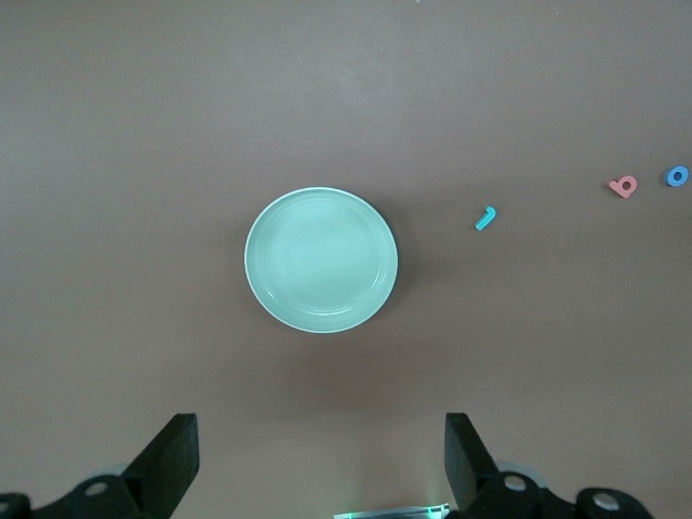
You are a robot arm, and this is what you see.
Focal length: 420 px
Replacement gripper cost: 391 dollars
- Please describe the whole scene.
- A round, pale green plate sits on a plain grey-brown surface, with three small colourful pieces off to its right: one turquoise, one pink and one blue. Two dark gripper fingers reach in from the bottom edge, and part of a shiny teal-edged object shows between them.
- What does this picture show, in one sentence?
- It shows a robot gripper's view of a pale green plate and a few small colourful pieces on a plain grey-brown surface.
- What's the depth of the green plate at (320, 261) in this frame (millimetres)? Tell me briefly.
- Roughly 561 mm from the viewpoint.
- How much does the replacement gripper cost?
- 391 dollars
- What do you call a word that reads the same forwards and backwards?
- A word that reads the same in both directions is called a palindrome.
